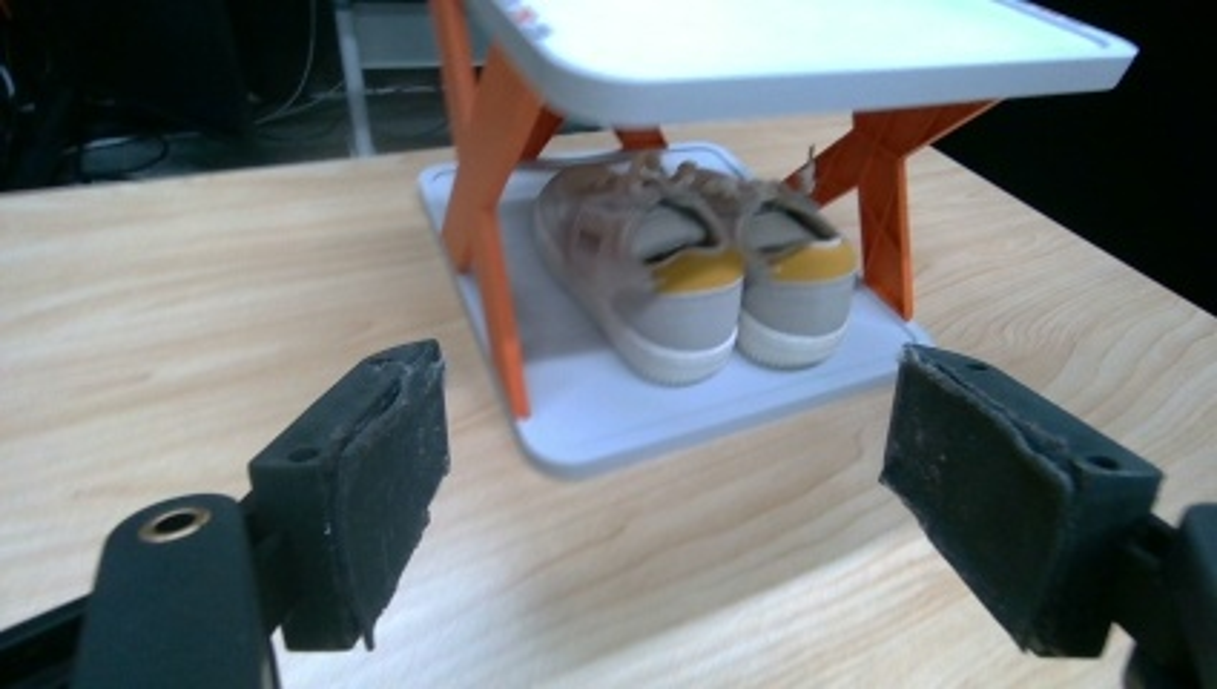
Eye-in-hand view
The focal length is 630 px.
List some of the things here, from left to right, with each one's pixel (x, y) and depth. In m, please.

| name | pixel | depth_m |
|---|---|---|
| beige sneaker | [644, 256] | 0.285 |
| beige sneaker | [802, 277] | 0.293 |
| white orange shoe rack | [908, 73] | 0.189 |

